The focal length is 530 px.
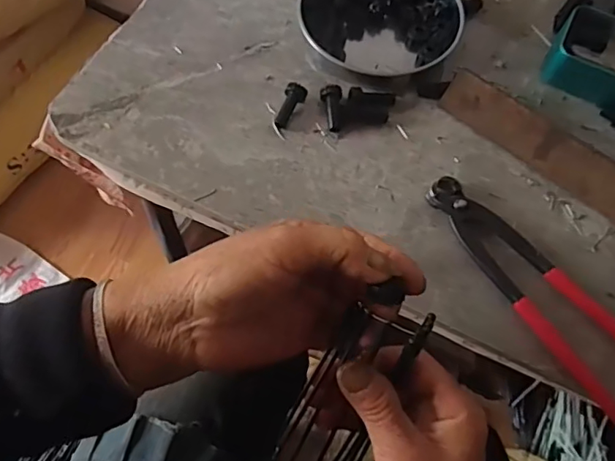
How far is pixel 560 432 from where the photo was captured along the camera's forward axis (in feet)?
3.558

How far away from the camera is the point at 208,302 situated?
24.8 centimetres

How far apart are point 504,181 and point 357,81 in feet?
0.472

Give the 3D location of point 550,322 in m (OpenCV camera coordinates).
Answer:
(0.168, 0.063, 0.384)

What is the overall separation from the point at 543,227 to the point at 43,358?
0.352 metres

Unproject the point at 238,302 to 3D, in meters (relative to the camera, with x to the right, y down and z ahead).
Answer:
(-0.033, 0.034, 0.252)

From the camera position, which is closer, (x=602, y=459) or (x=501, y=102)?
(x=501, y=102)

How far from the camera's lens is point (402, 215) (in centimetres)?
40.6

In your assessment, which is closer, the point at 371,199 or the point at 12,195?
the point at 371,199

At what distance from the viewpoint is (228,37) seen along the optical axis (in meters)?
0.466

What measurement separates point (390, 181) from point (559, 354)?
0.167m

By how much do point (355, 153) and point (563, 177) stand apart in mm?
163

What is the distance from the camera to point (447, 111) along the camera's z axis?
0.449 meters

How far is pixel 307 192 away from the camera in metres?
0.408

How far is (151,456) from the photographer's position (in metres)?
0.459

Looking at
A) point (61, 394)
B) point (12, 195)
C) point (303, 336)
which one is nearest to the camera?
point (61, 394)

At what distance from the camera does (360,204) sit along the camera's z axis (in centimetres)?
40.9

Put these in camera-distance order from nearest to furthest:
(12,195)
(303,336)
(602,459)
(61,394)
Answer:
(61,394) < (303,336) < (602,459) < (12,195)

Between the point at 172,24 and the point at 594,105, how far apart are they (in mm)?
376

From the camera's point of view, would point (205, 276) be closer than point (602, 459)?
Yes

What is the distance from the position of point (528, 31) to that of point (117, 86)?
1.242 feet

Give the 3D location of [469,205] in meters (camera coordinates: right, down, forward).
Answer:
(0.119, -0.019, 0.400)

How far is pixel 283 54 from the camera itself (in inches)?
18.18
